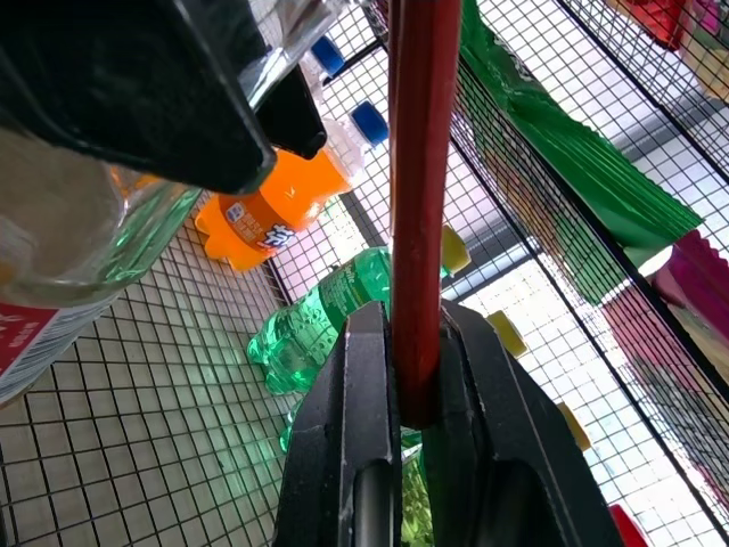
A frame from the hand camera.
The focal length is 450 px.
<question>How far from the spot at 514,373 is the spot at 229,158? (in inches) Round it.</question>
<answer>My estimate is 2 in.</answer>
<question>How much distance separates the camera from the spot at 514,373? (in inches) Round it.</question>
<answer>Around 3 in.</answer>
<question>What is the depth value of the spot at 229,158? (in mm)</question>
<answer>Somewhere near 52 mm.</answer>
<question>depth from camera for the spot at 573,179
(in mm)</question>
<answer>169 mm or so.</answer>
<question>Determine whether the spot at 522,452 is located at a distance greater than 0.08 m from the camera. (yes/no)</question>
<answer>No.</answer>
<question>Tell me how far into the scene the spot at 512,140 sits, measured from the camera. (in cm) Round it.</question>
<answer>Around 19 cm.</answer>
